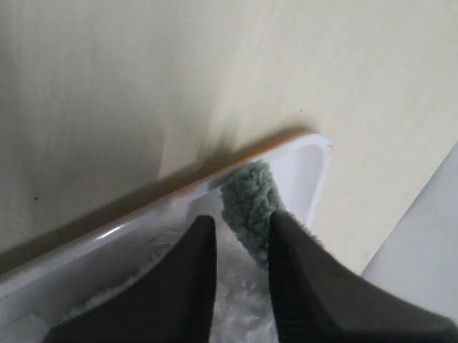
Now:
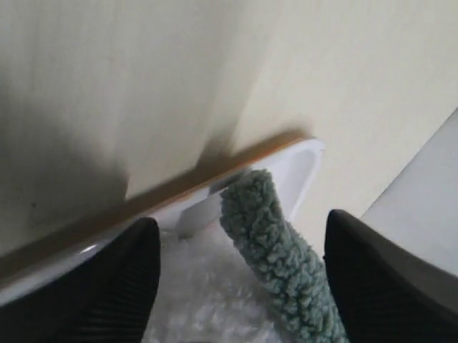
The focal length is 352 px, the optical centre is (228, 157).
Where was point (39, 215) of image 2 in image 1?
[41, 208]
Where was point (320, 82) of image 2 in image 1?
[316, 74]
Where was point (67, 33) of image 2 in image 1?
[46, 29]
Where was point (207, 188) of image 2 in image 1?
[206, 183]
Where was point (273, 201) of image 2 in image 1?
[269, 190]
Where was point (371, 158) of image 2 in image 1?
[394, 158]
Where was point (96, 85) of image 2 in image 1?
[81, 78]
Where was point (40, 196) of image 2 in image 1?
[39, 188]
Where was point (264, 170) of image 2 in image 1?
[260, 160]
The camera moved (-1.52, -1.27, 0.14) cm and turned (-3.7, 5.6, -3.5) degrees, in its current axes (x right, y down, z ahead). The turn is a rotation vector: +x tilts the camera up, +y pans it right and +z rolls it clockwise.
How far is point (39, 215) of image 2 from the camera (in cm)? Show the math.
In image 1: (41, 208)
Lens distortion: small
With the camera's turn undone = (41, 208) rotated by (3.7, -5.6, 3.5) degrees = (-7, 174)
Parallax in x = -7 - 39 = -46 px
Pixels from centre = -7 - 228 = -235 px
Depth = (focal length · move right - pixels from centre · move ahead) / parallax = (352 · (-1.52) - (-235) · 0.14) / (-46) = (-535.04 - (-32.9)) / (-46) = -502.14 / (-46) = 10.9 cm
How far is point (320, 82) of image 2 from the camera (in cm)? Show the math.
In image 1: (316, 74)
Lens distortion: small
With the camera's turn undone = (316, 74) rotated by (3.7, -5.6, 3.5) degrees = (287, 56)
Parallax in x = 287 - 320 = -33 px
Pixels from centre = 287 - 228 = 59 px
Depth = (focal length · move right - pixels from centre · move ahead) / parallax = (352 · (-1.52) - 59 · 0.14) / (-33) = (-535.04 - 8.26) / (-33) = -543.3 / (-33) = 16.5 cm
